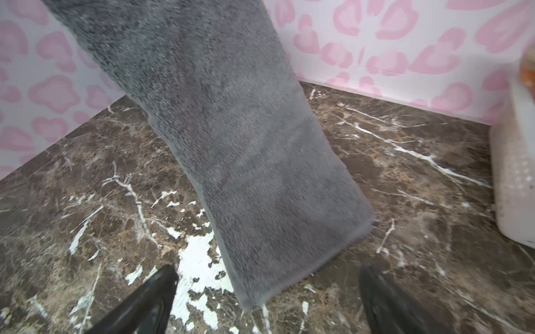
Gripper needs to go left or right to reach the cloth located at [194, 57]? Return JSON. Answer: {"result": "left"}
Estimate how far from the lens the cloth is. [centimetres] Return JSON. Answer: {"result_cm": 18.3}
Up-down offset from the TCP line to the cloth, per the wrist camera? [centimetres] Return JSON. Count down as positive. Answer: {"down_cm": -9.5}
